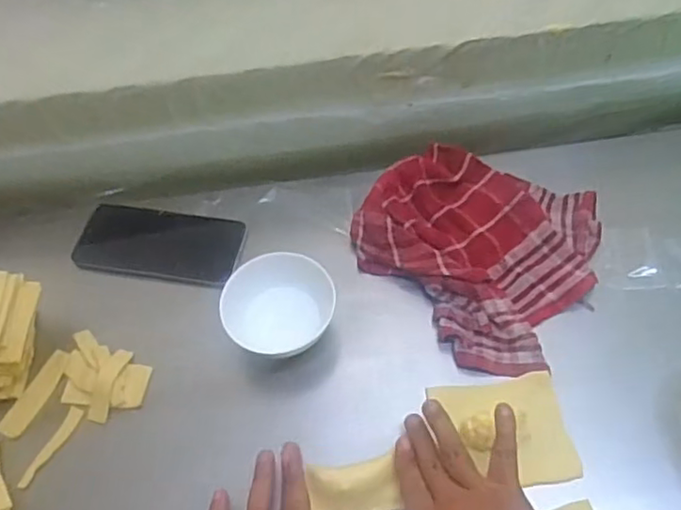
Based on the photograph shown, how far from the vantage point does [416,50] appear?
61.7 cm

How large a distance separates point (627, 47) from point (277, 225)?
0.414 meters

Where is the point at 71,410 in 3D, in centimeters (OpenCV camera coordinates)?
(-23.7, 13.8, 55.8)

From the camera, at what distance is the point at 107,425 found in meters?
0.552

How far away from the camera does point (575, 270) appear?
603 mm

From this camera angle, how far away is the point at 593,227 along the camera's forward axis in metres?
0.628

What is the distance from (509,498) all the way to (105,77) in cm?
48.9

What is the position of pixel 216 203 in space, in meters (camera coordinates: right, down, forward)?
(-0.134, -0.056, 0.686)

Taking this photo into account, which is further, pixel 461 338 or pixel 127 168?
pixel 127 168

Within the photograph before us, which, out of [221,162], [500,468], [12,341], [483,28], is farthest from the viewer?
[221,162]

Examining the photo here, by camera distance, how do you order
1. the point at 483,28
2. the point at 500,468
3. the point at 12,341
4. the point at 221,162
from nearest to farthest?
the point at 500,468 → the point at 12,341 → the point at 483,28 → the point at 221,162

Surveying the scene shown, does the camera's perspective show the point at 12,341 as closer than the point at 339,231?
Yes

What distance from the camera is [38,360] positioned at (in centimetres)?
60.4

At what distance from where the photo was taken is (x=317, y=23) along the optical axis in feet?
1.918

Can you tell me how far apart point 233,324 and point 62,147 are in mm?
274

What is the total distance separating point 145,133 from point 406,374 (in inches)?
13.98

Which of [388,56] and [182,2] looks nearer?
[182,2]

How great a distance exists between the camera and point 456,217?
0.637 meters

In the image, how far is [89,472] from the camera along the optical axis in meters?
0.527

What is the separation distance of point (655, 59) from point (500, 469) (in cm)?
48.6

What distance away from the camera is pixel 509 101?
0.682m

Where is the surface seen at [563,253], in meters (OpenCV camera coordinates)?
(0.220, -0.002, 0.613)

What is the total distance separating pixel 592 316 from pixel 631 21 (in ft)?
0.997
